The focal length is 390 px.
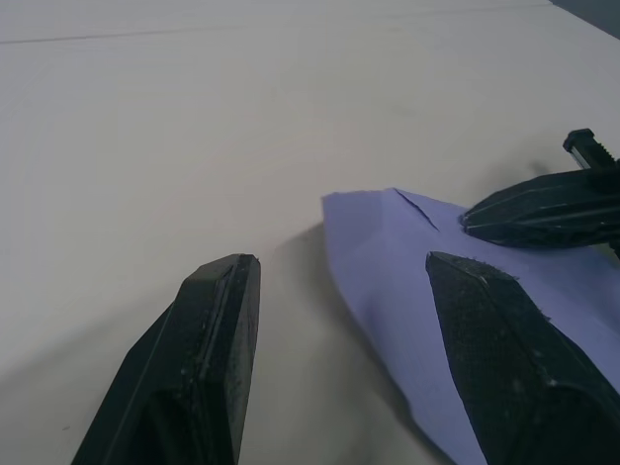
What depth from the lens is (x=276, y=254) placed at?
0.450ft

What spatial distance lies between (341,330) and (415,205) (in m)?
0.07

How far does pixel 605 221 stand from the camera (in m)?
0.16

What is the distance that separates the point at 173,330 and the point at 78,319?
2.69 inches

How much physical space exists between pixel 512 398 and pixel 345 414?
6.1 cm

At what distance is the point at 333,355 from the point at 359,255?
0.04 m

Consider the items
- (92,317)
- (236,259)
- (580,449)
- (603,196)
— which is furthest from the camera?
(603,196)

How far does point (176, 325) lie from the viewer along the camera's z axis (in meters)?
0.06

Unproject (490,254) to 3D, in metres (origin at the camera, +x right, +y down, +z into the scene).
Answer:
(0.078, 0.010, 0.167)

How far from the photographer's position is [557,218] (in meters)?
0.16

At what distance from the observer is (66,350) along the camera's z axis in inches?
4.19

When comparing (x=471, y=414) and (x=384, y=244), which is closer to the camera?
(x=471, y=414)

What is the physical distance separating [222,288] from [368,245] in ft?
0.27

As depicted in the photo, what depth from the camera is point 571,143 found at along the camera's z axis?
0.19 meters

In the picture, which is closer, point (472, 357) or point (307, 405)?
point (472, 357)

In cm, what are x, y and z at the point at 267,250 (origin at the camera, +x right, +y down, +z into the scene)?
(-1.5, 0.6, 13.8)

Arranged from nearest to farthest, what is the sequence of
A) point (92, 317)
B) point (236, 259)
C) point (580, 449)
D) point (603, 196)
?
point (580, 449) < point (236, 259) < point (92, 317) < point (603, 196)

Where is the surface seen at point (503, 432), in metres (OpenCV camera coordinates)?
(0.032, 0.033, 0.064)

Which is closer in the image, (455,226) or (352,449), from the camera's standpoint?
(352,449)

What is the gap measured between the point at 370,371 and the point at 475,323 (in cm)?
5.4

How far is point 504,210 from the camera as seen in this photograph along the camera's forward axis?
165mm

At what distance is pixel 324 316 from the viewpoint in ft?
0.41

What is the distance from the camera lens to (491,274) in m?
0.08
